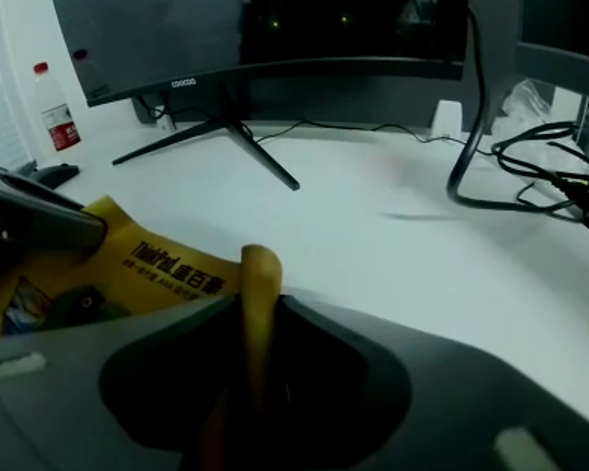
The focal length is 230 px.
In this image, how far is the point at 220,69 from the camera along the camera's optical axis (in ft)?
0.668

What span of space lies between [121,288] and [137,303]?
0.022m

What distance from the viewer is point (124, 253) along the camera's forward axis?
0.513ft

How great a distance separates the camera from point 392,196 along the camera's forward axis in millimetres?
199

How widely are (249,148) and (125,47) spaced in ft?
0.801

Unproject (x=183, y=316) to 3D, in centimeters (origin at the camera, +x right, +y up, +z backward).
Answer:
(-4.2, -3.3, -8.1)

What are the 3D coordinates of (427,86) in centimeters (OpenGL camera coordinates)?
(17.7, 18.0, -23.6)

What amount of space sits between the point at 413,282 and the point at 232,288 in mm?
110

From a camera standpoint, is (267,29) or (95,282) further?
(267,29)

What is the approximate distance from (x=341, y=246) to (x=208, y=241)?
99 mm

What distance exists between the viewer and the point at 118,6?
0.151 meters

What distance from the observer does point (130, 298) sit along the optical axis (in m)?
0.128

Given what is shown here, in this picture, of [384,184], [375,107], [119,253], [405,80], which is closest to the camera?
[119,253]

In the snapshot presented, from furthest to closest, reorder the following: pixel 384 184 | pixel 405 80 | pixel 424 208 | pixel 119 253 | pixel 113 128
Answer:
1. pixel 113 128
2. pixel 405 80
3. pixel 384 184
4. pixel 424 208
5. pixel 119 253

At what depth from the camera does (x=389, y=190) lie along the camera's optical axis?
0.206 m

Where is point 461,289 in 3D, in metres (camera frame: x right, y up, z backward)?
(0.101, -0.036, -0.128)

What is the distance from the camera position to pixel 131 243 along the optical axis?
0.542 feet

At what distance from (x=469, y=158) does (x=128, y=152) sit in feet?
1.563

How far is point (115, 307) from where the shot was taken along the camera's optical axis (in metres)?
0.122

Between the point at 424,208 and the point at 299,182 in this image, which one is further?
the point at 299,182

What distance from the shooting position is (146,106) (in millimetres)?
324

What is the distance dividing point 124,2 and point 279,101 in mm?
272

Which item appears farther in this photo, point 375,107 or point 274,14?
point 375,107
